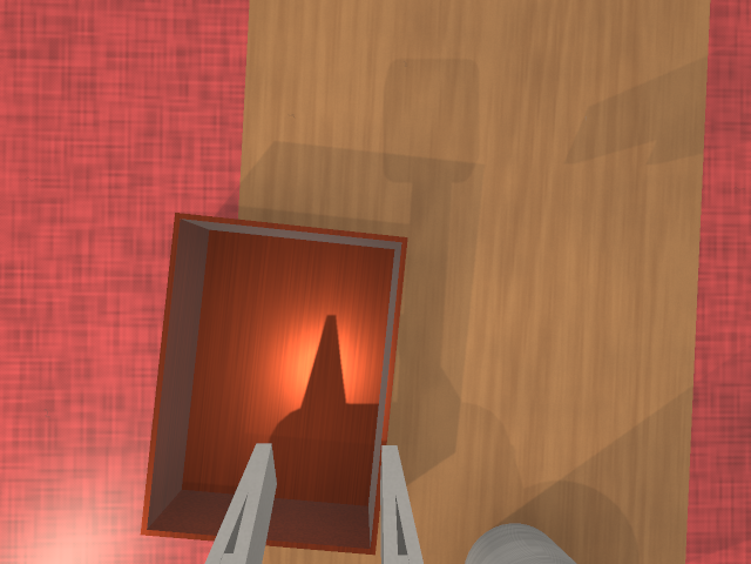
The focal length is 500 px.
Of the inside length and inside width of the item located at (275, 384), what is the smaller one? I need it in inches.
4 inches
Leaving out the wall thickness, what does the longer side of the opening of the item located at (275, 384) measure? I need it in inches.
5 inches
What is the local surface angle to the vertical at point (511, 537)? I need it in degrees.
6°
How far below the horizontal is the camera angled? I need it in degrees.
88°
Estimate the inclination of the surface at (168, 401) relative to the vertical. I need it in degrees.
0°
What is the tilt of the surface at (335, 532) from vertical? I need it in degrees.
0°
